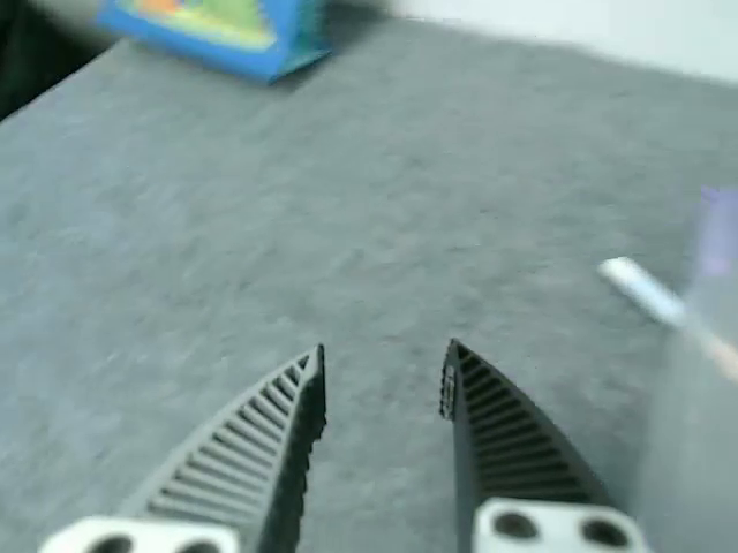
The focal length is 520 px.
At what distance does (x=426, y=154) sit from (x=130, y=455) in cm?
25.3

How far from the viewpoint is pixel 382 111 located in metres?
0.391

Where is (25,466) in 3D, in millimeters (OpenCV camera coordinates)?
(-155, 86, 237)

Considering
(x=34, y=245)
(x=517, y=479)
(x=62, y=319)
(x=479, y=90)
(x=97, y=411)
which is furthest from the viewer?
(x=479, y=90)

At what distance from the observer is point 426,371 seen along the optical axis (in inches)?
10.25

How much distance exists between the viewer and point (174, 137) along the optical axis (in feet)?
1.245

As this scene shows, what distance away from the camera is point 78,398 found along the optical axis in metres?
0.256

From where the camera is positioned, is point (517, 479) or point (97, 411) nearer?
point (517, 479)

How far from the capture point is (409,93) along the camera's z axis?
1.321 feet

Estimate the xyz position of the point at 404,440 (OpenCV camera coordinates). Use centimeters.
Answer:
(1.7, 7.6, 23.9)

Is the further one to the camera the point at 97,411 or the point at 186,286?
the point at 186,286

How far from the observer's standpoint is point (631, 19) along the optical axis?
1.303 feet

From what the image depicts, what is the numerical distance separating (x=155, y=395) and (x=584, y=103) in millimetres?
351

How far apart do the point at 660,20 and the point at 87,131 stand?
1.425ft

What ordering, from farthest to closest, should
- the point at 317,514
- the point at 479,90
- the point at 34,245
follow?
the point at 479,90
the point at 34,245
the point at 317,514

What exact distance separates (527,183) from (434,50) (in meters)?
0.171

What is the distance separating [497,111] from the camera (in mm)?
386

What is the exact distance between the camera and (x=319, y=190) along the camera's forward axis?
0.341m

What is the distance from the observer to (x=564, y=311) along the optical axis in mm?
279

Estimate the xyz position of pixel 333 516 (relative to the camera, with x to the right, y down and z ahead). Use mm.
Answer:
(-14, 102, 221)

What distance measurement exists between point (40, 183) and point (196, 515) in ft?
1.155

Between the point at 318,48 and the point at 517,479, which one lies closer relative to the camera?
the point at 517,479

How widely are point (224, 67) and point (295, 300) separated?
0.249 metres
